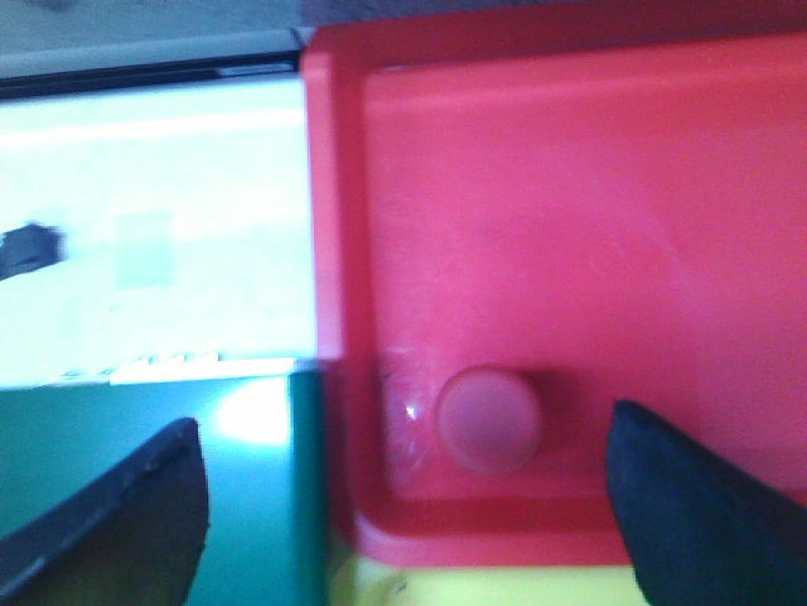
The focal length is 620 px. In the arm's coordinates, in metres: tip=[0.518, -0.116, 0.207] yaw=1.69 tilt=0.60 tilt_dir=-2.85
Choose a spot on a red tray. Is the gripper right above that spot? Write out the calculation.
Red tray: pixel (561, 190)
Spot straight below the gripper: (449, 446)
Error right in the picture ≈ 0.054 m
Error up in the picture ≈ 0.118 m
Picture right, in the arm's axes = (cos(yaw), sin(yaw)) = (cos(1.69), sin(1.69)) = (-0.119, 0.993)
Picture up, in the arm's axes = (-sin(yaw), cos(yaw)) = (-0.993, -0.119)
Move = error right × picture right + error up × picture up = 0.054 × (-0.119, 0.993) + 0.118 × (-0.993, -0.119) = (-0.124, 0.040) m
Target = tip + move = (0.518, -0.116) + (-0.124, 0.040) = (0.394, -0.076) m
Length of the move = √((-0.124)² + 0.040²) = 0.130 m
Lined up (within 0.02 m)? 0.130 ≥ 0.02, so no
